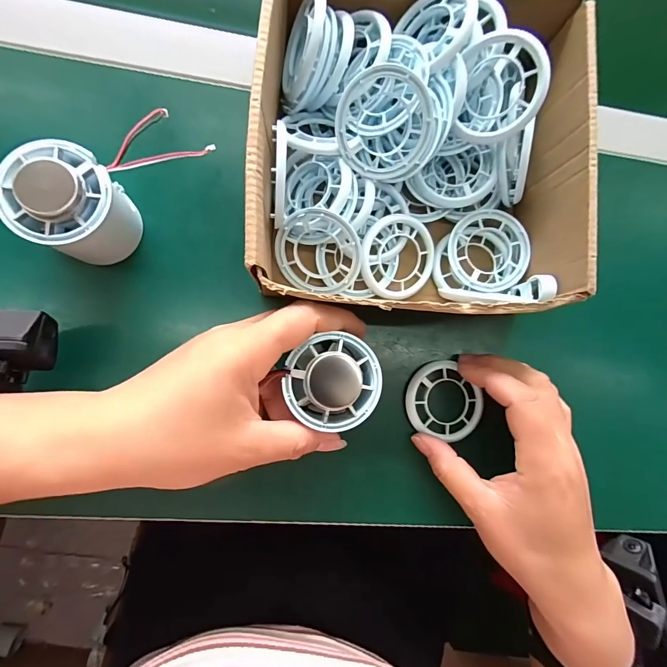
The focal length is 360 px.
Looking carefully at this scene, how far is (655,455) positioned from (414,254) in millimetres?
266

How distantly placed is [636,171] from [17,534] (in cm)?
129.9

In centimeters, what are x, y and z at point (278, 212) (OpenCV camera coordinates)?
(-3.1, -6.8, 20.2)

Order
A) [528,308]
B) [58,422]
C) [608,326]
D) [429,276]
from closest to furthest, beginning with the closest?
[58,422] → [528,308] → [429,276] → [608,326]

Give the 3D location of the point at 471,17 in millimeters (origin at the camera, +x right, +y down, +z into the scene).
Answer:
(79, -180, 205)

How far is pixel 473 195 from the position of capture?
243mm

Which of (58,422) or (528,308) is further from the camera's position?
(528,308)

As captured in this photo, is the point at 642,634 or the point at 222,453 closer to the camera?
the point at 222,453

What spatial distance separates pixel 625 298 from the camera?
33.9cm

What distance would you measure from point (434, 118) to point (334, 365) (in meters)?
0.158

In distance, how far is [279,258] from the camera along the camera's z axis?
241 mm

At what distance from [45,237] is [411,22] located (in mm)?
254

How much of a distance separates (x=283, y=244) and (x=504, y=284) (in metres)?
0.155

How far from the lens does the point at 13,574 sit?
819 millimetres

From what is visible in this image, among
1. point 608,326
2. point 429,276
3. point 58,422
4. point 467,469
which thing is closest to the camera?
point 58,422

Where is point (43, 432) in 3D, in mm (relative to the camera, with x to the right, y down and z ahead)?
(-127, 43, 157)

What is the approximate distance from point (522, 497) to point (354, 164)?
22.2 cm

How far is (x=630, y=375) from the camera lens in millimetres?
329

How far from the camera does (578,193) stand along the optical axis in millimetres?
214

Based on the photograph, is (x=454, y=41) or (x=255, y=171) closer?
(x=255, y=171)

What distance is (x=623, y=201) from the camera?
1.122ft

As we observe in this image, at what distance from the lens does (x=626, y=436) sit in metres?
0.328

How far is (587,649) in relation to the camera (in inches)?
8.06
